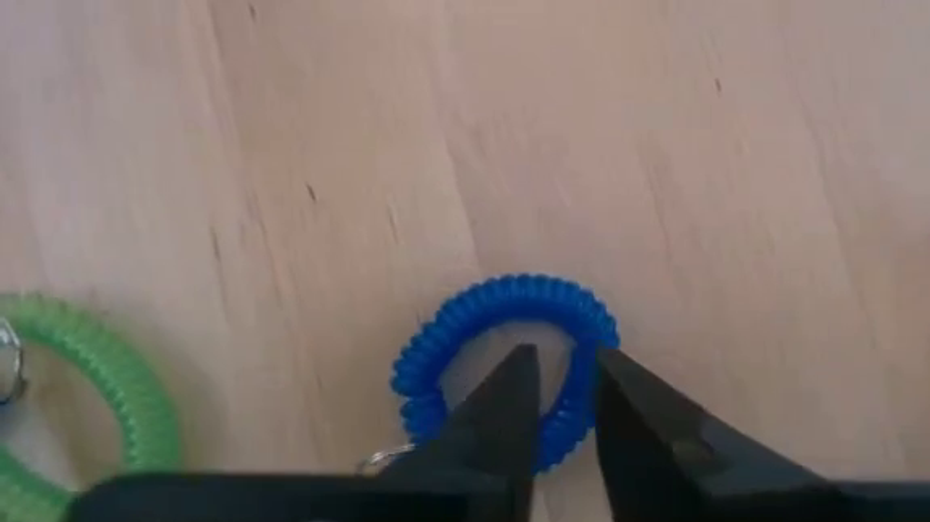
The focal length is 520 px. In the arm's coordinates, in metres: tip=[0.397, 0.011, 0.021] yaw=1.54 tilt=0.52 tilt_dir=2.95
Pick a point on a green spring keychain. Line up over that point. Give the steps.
Green spring keychain: at (76, 414)
Spot straight below the gripper: (559, 381)
Error right in the picture: about -0.106 m
Error up in the picture: about -0.007 m
Picture right, in the arm's axes = (cos(yaw), sin(yaw)) = (cos(1.54), sin(1.54)) = (0.031, 1.000)
Picture up, in the arm's axes = (-sin(yaw), cos(yaw)) = (-1.000, 0.031)
Move = error right * picture right + error up * picture up = -0.106 * (0.031, 1.000) + (-0.007) * (-1.000, 0.031) = (0.004, -0.106) m
Goal = tip + move = (0.397, 0.011) + (0.004, -0.106) = (0.401, -0.095) m
Length of the move = sqrt(0.004^2 + (-0.106)^2) = 0.106 m
Lined up before the move (within 0.02 m)? 0.106 >= 0.02, so no
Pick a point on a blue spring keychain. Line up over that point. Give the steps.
Blue spring keychain: at (521, 298)
Spot straight below the gripper: (559, 381)
Error right in the picture: about -0.010 m
Error up in the picture: about 0.018 m
Picture right, in the arm's axes = (cos(yaw), sin(yaw)) = (cos(1.54), sin(1.54)) = (0.031, 1.000)
Picture up, in the arm's axes = (-sin(yaw), cos(yaw)) = (-1.000, 0.031)
Move = error right * picture right + error up * picture up = -0.010 * (0.031, 1.000) + 0.018 * (-1.000, 0.031) = (-0.018, -0.009) m
Goal = tip + move = (0.397, 0.011) + (-0.018, -0.009) = (0.379, 0.002) m
Length of the move = sqrt((-0.018)^2 + (-0.009)^2) = 0.02012 m
Lined up before the move (within 0.02 m)? 0.02012 >= 0.02, so no
